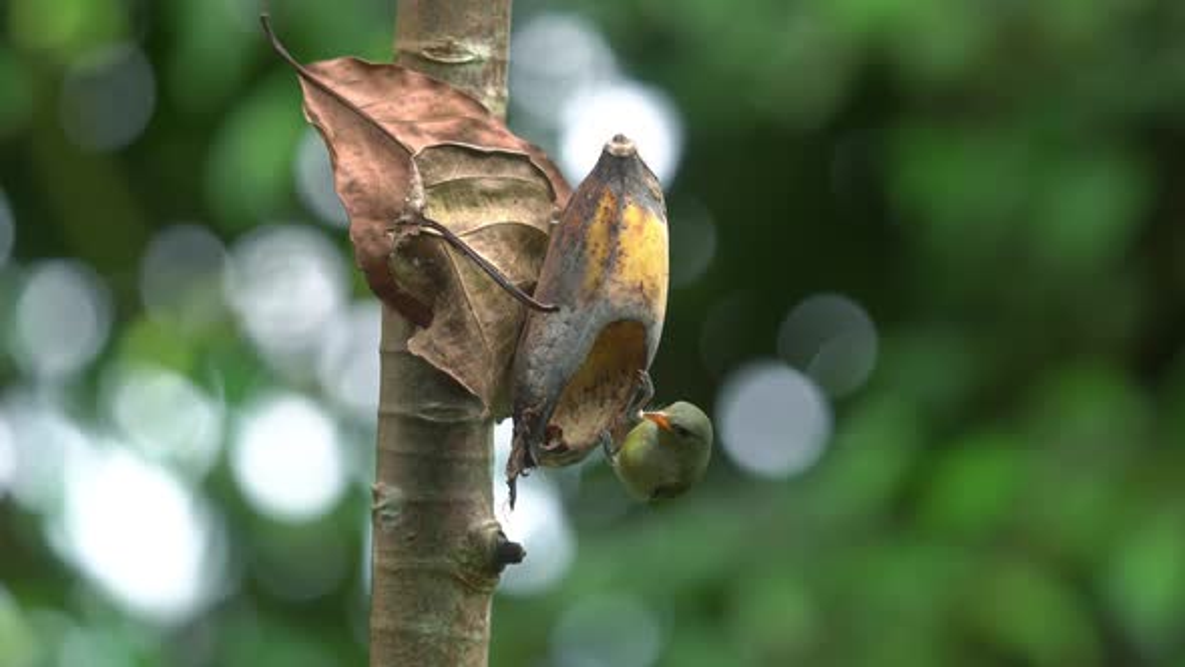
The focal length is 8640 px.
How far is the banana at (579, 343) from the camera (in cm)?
284.1
